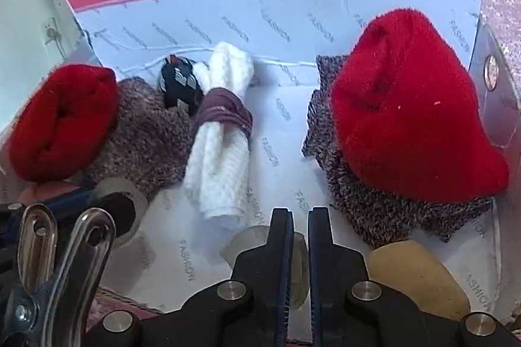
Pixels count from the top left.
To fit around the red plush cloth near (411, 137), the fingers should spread 6 centimeters.
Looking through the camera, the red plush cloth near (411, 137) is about 13 centimeters away.
